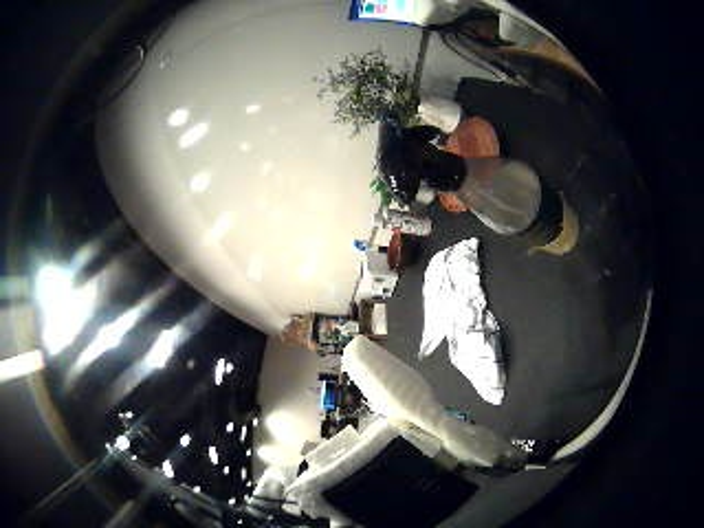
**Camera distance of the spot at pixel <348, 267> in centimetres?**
141.6

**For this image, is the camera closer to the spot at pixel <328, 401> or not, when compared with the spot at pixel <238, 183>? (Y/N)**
N

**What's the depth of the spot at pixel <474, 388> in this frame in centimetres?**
24.9

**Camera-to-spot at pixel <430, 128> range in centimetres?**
11.5

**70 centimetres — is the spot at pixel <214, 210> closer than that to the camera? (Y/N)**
N

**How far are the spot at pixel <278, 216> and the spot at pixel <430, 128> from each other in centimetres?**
105.6

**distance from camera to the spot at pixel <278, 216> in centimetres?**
100.9

